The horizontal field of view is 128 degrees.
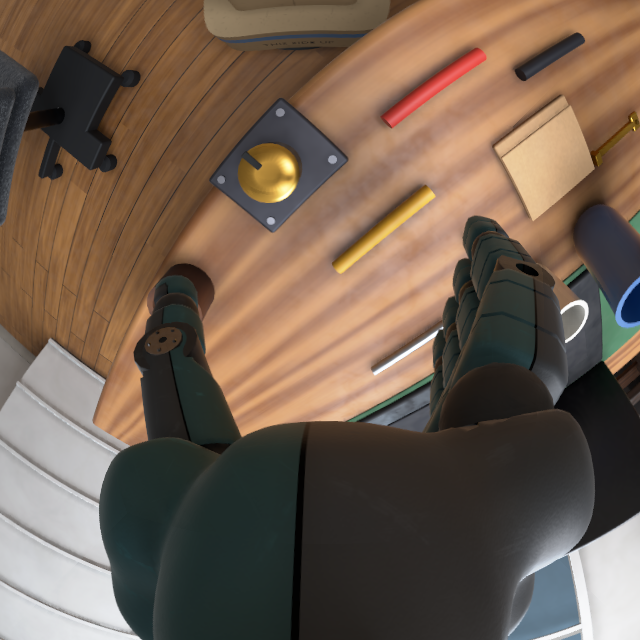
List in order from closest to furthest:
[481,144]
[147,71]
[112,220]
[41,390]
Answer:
[481,144] → [147,71] → [112,220] → [41,390]

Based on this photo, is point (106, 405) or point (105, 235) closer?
point (106, 405)

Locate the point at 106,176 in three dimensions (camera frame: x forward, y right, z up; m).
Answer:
(0.847, -0.887, 0.596)

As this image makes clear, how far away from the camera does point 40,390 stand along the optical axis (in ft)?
3.871

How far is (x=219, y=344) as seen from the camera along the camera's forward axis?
15.37 inches

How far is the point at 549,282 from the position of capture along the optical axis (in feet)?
0.256

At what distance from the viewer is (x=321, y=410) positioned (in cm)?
48.5

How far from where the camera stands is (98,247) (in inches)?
41.08

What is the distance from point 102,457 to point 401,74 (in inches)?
85.09

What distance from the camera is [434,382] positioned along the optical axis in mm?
165

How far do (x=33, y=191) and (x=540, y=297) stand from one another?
5.931 feet

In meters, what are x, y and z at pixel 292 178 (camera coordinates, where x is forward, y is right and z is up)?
(0.211, -0.022, 0.114)

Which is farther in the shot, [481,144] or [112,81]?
[112,81]

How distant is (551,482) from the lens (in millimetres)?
26

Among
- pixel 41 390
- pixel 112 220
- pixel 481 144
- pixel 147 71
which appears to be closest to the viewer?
pixel 481 144

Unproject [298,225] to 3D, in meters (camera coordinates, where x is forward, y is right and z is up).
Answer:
(0.286, -0.022, 0.098)

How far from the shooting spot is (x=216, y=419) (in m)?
0.087

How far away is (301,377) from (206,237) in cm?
24.7

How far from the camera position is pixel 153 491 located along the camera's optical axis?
0.126ft

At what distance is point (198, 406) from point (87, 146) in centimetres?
118.5

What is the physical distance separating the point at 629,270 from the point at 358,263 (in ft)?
1.024

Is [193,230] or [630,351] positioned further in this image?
[630,351]

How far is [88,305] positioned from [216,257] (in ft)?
5.002
